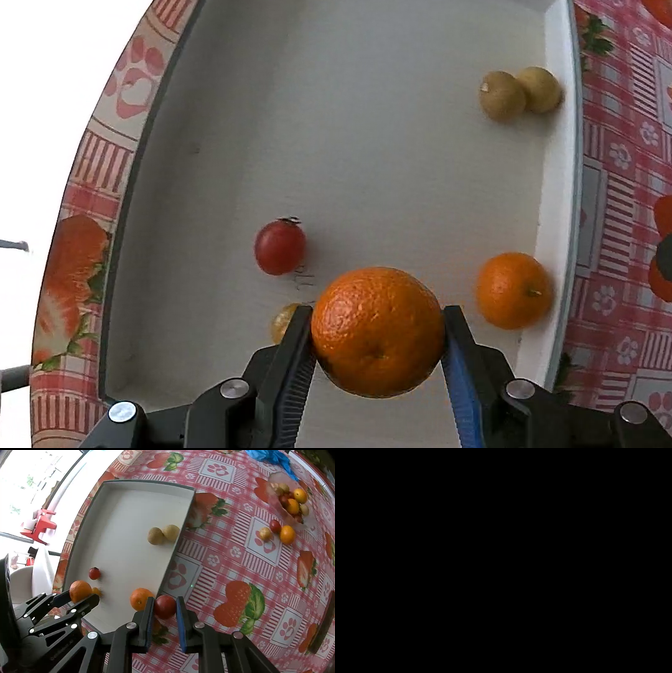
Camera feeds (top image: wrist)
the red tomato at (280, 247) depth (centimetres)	17
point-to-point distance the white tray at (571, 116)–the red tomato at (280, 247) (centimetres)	17
